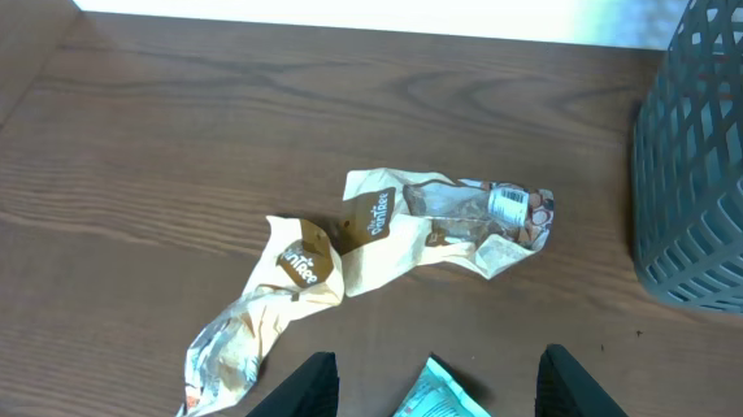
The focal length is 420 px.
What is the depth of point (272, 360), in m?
0.408
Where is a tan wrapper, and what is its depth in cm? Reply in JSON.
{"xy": [294, 289], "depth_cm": 38.5}
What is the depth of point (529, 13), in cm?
52.5
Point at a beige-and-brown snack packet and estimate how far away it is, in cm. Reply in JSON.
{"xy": [424, 218], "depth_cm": 40.4}
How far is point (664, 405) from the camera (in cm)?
37.1
